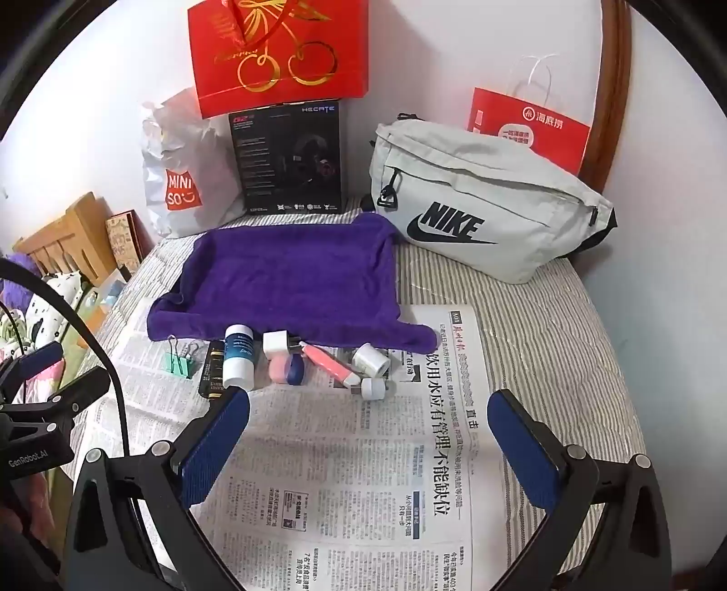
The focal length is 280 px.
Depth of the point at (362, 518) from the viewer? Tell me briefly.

About 201 millimetres.

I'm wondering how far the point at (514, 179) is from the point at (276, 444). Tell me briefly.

Best guess: 439 millimetres.

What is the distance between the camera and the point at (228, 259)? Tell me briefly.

Approximately 438 millimetres.

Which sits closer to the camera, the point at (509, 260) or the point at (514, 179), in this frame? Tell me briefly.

The point at (514, 179) is nearer.

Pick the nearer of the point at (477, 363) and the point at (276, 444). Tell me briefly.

The nearer one is the point at (276, 444).

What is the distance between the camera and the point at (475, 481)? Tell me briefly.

The point at (475, 481) sits about 222 millimetres away.

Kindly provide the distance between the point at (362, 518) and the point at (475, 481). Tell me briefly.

Approximately 113 millimetres.

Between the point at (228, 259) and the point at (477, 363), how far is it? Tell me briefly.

Roughly 421 millimetres in a straight line.

